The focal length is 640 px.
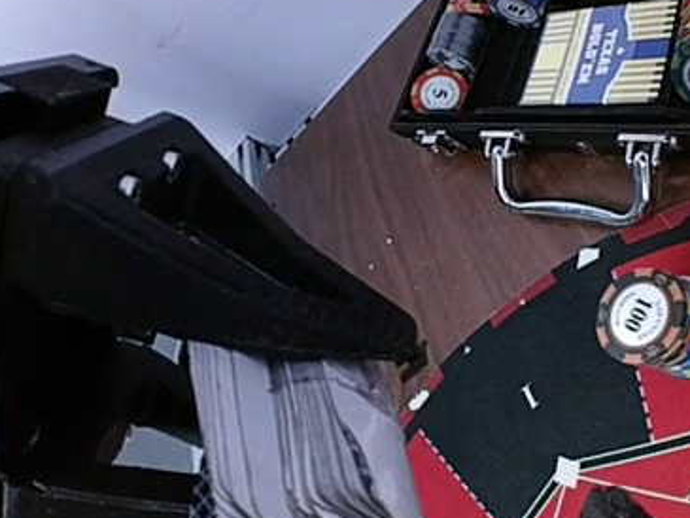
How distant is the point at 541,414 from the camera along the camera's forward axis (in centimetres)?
29.9

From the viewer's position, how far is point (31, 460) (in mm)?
126

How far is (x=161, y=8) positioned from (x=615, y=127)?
45.2cm

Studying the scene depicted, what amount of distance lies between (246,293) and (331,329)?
1.7 cm

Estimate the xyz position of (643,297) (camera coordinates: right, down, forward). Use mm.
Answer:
(118, 18, 237)

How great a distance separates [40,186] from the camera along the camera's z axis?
9.4 cm

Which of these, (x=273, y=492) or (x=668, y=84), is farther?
(x=668, y=84)

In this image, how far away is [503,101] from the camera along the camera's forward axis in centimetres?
36.6

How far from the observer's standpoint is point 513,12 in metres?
0.374

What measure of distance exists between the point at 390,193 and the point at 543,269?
15.6 centimetres

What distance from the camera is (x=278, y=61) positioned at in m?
0.629

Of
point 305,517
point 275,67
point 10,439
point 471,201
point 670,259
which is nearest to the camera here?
point 305,517

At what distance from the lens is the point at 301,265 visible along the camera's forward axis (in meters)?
0.134

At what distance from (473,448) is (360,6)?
0.444 m

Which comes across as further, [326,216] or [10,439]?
[326,216]

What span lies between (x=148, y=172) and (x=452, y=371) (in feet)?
0.865

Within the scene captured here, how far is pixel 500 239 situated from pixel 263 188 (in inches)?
12.30

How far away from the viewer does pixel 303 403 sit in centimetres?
10.7

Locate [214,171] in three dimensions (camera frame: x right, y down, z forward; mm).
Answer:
(-29, -19, 140)

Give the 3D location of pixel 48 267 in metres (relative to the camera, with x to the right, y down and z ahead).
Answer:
(-0.049, 0.002, 0.099)

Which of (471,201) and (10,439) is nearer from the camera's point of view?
(10,439)

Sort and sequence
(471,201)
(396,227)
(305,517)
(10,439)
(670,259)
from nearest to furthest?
(305,517), (10,439), (670,259), (471,201), (396,227)

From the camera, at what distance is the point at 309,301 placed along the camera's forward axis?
0.118 m
